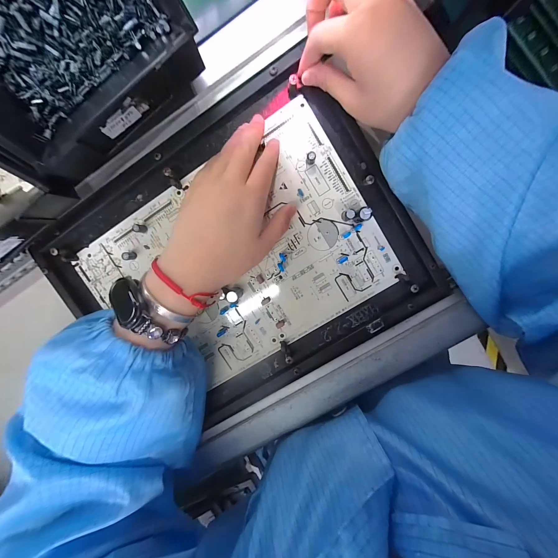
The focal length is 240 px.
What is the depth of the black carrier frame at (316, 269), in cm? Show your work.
Edge pixels: (73, 313), (364, 135)
True size ≈ 34.3 cm
Size in the image = √((364 − 73)² + (313 − 135)²) = 341 px
Distance from the camera = focal length × true size / size in the image = 240 × 34.3 / 341 = 24.1 cm
